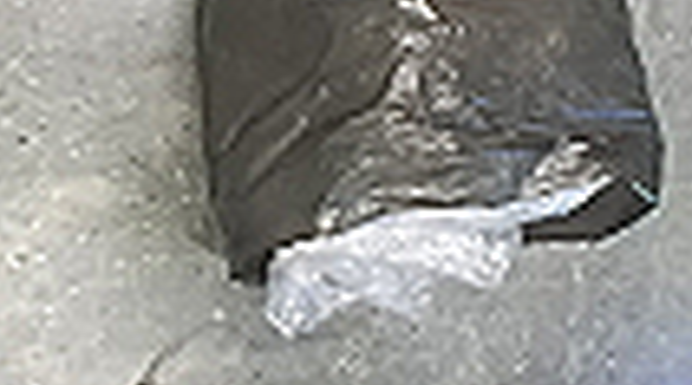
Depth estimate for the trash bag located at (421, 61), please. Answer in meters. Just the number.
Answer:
0.266
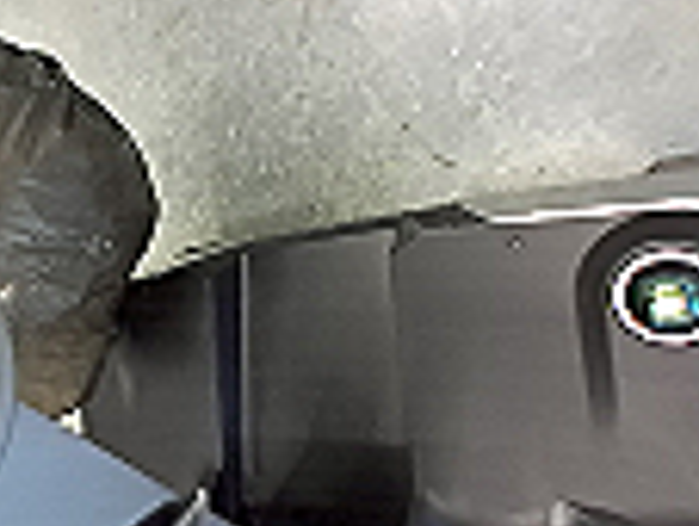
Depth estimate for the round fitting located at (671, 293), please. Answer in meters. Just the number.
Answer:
0.314
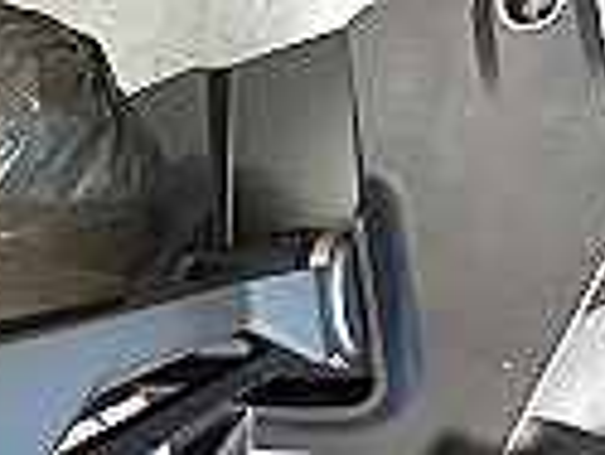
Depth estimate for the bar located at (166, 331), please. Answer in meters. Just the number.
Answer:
0.223
